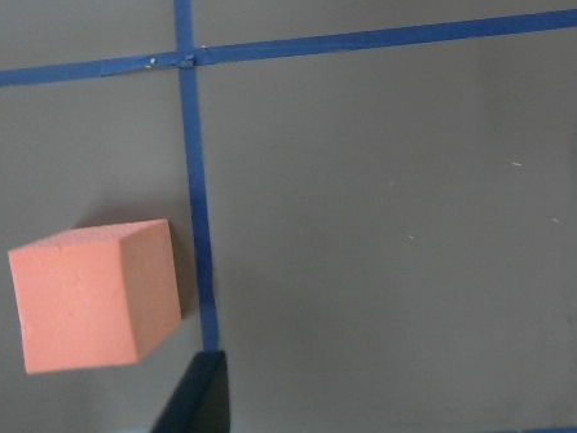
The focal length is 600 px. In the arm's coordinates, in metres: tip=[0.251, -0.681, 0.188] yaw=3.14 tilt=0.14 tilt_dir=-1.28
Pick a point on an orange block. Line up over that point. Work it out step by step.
Orange block: pixel (96, 292)
Going straight down, the gripper lands at: (399, 255)
Error right in the picture ≈ -0.147 m
Error up in the picture ≈ -0.006 m
Picture right, in the arm's axes = (cos(yaw), sin(yaw)) = (cos(3.14), sin(3.14)) = (-1.000, 0.002)
Picture up, in the arm's axes = (-sin(yaw), cos(yaw)) = (-0.002, -1.000)
Move = error right × picture right + error up × picture up = -0.147 × (-1.000, 0.002) + (-0.006) × (-0.002, -1.000) = (0.147, 0.006) m
New position = tip + move = (0.251, -0.681) + (0.147, 0.006) = (0.398, -0.675) m
Distance to move = √(0.147² + 0.006²) = 0.147 m
Lined up to begin with (within 0.02 m)? 0.147 ≥ 0.02, so no
